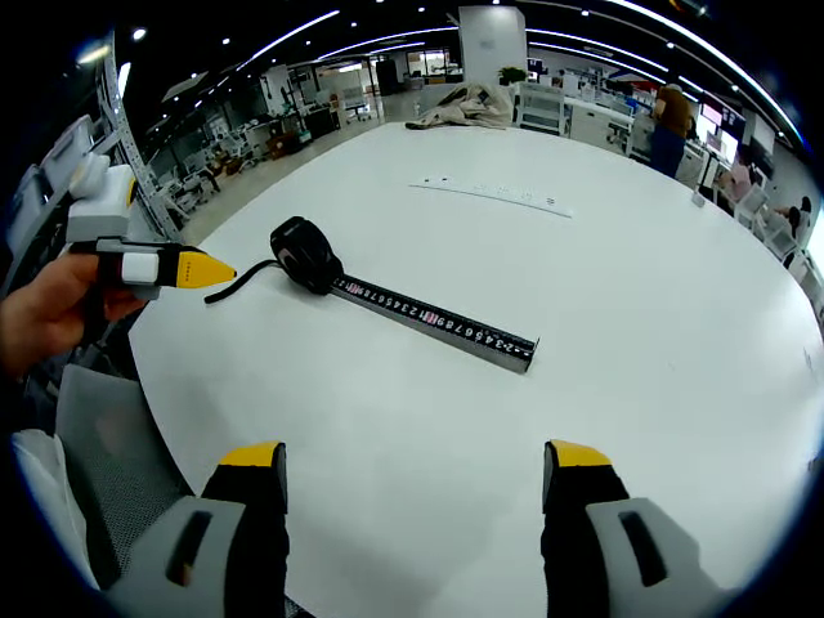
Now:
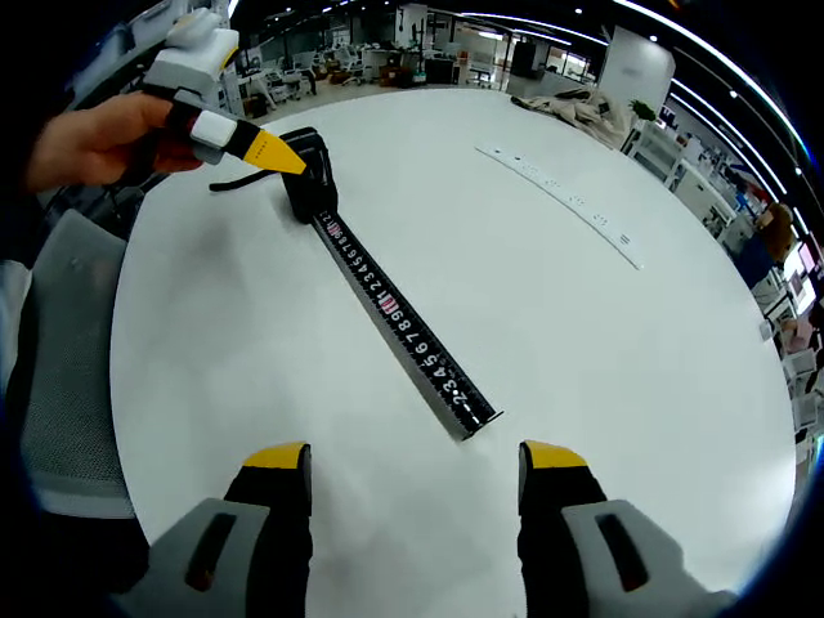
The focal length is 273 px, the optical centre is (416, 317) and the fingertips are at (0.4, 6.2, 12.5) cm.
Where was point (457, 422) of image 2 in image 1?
[516, 360]
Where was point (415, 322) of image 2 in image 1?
[454, 319]
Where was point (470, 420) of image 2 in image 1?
[524, 355]
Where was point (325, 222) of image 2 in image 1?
[342, 286]
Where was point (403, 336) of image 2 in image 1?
[454, 331]
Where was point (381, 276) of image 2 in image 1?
[413, 302]
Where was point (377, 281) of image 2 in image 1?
[413, 307]
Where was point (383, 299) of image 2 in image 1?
[424, 316]
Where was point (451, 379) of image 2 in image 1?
[498, 339]
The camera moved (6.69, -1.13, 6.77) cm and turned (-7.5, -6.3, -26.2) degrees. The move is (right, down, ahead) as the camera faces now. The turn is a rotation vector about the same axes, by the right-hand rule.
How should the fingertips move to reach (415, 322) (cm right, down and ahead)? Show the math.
In image 1: (454, 319)
Lens distortion: small
With the camera's turn undone = (454, 319) rotated by (7.5, 6.3, 26.2) degrees = (488, 308)
Parallax in x = 488 - 415 = 73 px
Pixels from centre = 488 - 416 = 72 px
Depth = (focal length × move right - pixels from centre × move ahead) / parallax = (273 × 6.69 - 72 × 6.77) / 73 = (1826.37 - 487.44) / 73 = 1338.93 / 73 = 18.3 cm
Right of the camera = (x - centre x) × depth / focal length = (415 - 416) × 18.3 / 273 = -0.1 cm
Down from the camera = (y - centre y) × depth / focal length = (322 - 317) × 18.3 / 273 = 0.3 cm
From the fingertips = (right, down, depth) - fingertips = (-0.1, 0.3, 18.3) - (0.4, 6.2, 12.5) = (-0.5, -5.9, 5.8) cm
Would the fingertips close on that exact spot? no
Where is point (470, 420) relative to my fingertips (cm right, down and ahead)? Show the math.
In image 1: (524, 355)
Lens distortion: small
With the camera's turn undone = (524, 355) rotated by (7.5, 6.3, 26.2) degrees = (536, 373)
Parallax in x = 536 - 470 = 66 px
Pixels from centre = 536 - 416 = 120 px
Depth = (focal length × move right - pixels from centre × move ahead) / parallax = (273 × 6.69 - 120 × 6.77) / 66 = (1826.37 - 812.4) / 66 = 1013.97 / 66 = 15.4 cm
Right of the camera ≈ 3.3 cm
Down from the camera ≈ 6.2 cm
From the fingertips = (right, down, depth) - fingertips = (3.3, 6.2, 15.4) - (0.4, 6.2, 12.5) = (2.9, 0.0, 2.9) cm
Would the fingertips close on that exact spot? no
